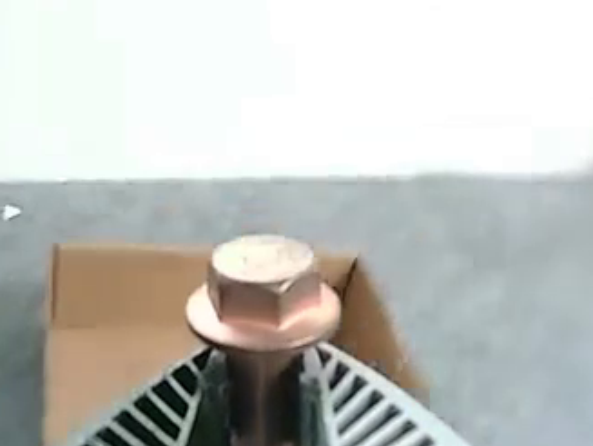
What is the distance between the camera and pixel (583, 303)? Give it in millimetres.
515 millimetres.
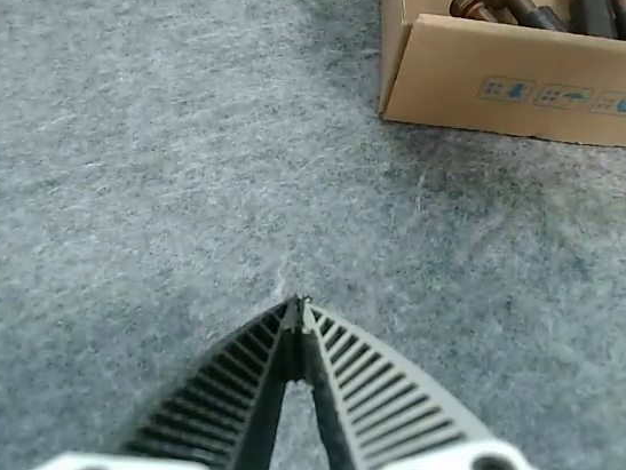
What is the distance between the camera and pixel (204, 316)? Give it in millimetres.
175 millimetres.
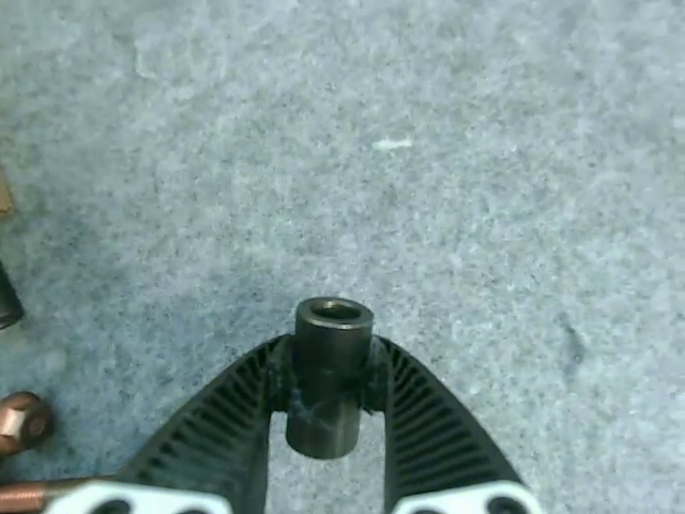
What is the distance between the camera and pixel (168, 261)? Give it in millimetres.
164 millimetres.
